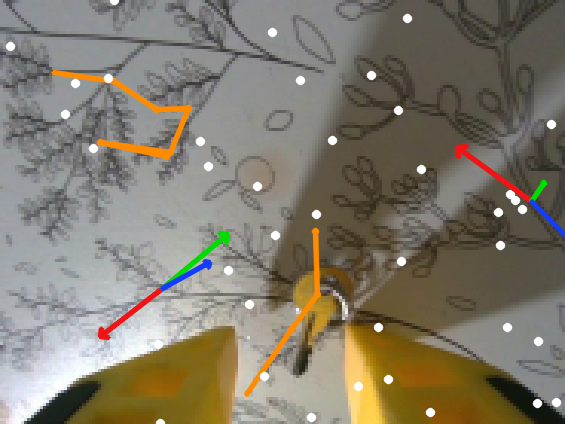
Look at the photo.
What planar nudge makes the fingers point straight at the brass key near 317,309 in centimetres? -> 0.7 cm to the right, 1.2 cm up
